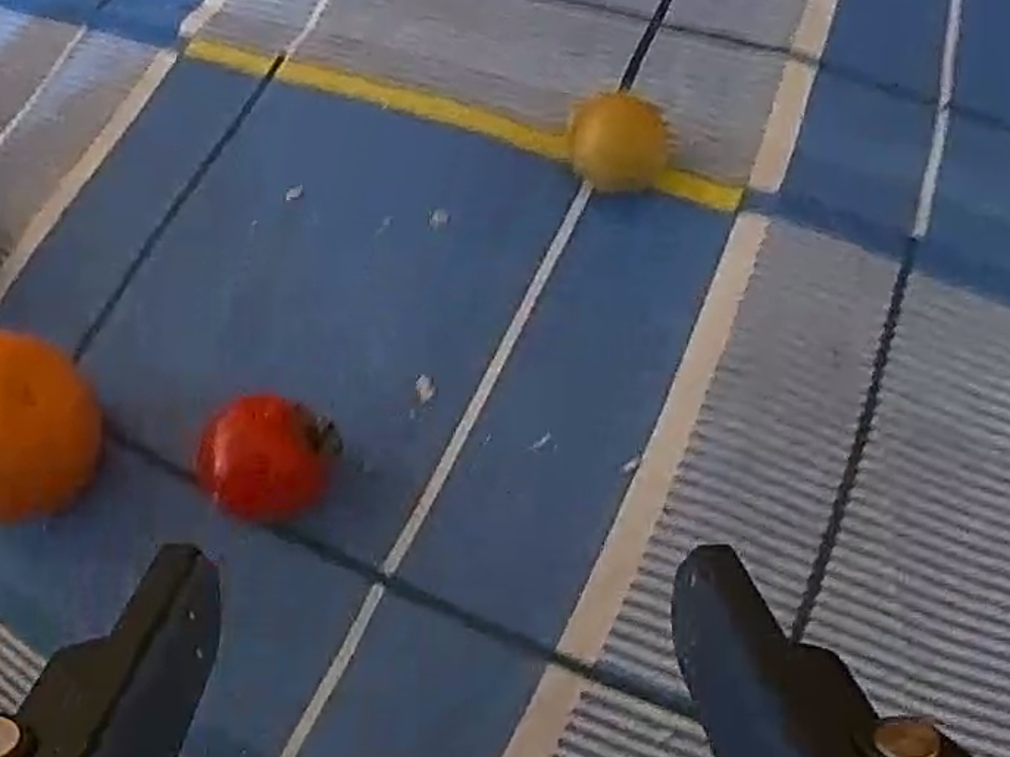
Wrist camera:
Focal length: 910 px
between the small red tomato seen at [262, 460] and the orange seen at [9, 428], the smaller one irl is the small red tomato.
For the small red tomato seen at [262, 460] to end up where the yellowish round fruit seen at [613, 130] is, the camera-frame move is 7.1cm right, 6.8cm up and 2.7cm forward.
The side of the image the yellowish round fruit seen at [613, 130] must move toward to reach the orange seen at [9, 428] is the left.
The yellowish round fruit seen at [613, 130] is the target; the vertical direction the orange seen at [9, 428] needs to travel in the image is up.
